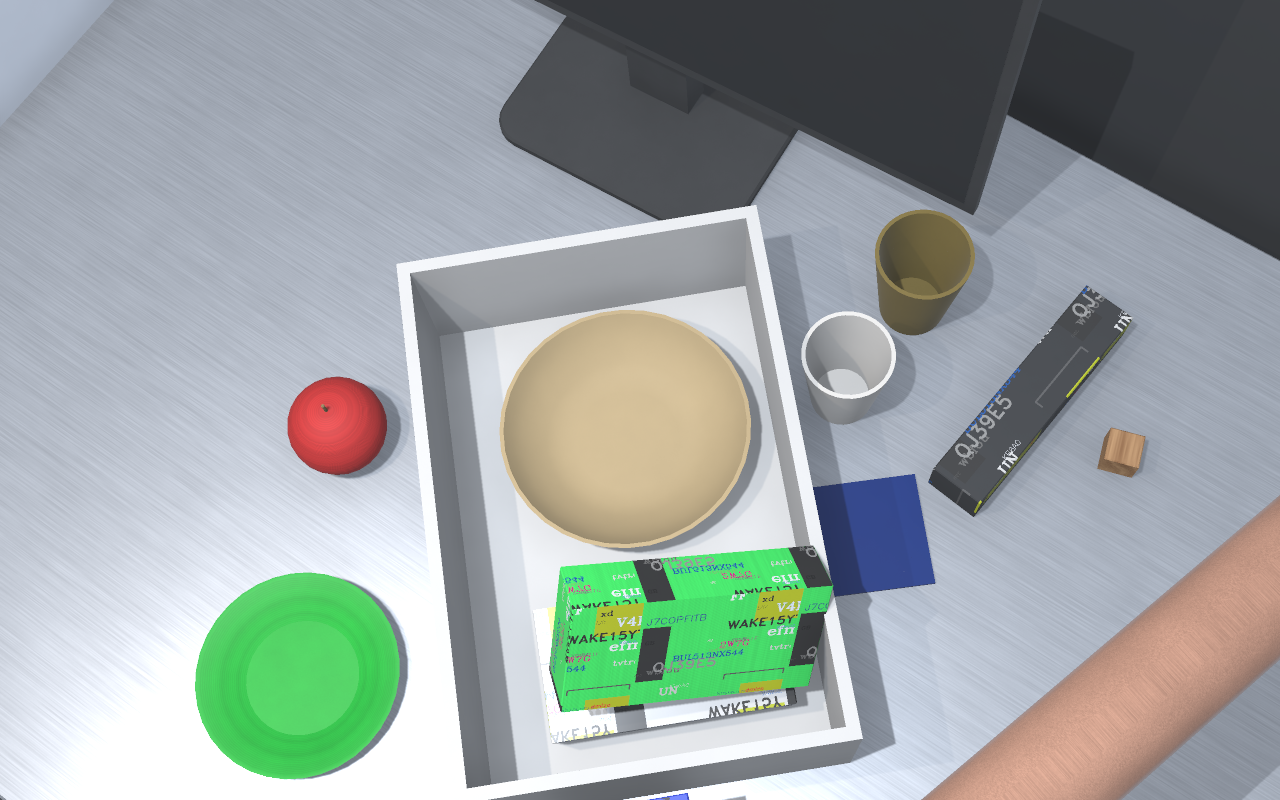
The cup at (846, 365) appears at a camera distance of 1186 millimeters.
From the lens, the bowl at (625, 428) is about 1183 millimeters away.
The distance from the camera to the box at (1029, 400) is 1141 millimeters.
